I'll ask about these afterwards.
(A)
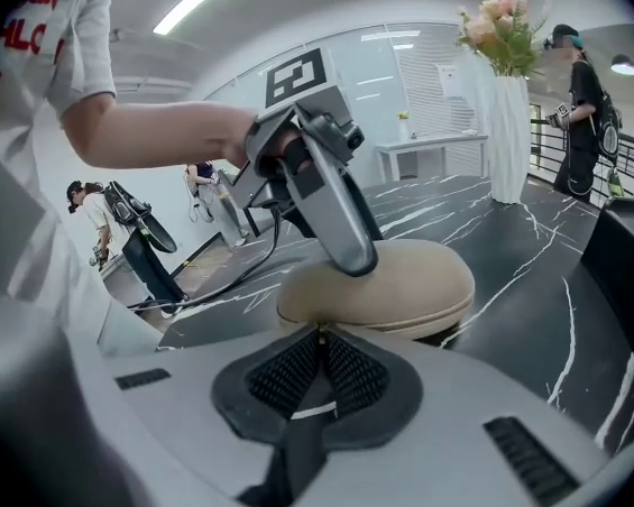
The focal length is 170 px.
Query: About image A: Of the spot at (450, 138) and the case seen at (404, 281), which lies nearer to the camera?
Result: case seen at (404, 281)
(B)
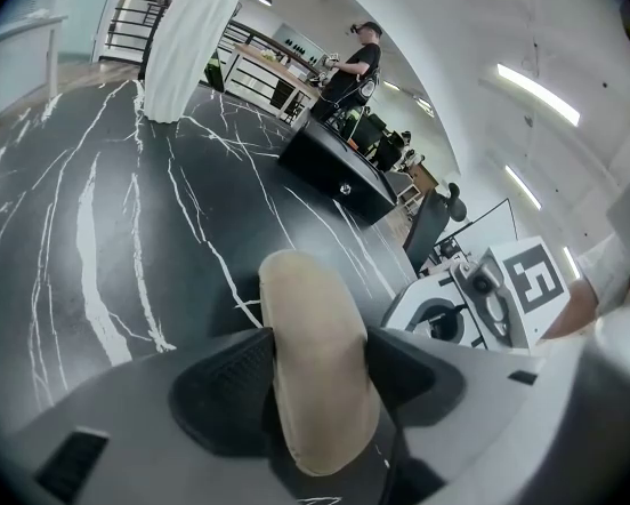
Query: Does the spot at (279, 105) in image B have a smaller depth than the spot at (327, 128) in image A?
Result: No
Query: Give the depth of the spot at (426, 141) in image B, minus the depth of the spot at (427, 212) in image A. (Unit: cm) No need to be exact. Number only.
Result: 326
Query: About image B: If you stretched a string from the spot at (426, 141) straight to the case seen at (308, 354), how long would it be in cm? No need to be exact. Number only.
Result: 537
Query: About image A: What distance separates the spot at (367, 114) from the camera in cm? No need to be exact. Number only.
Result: 178
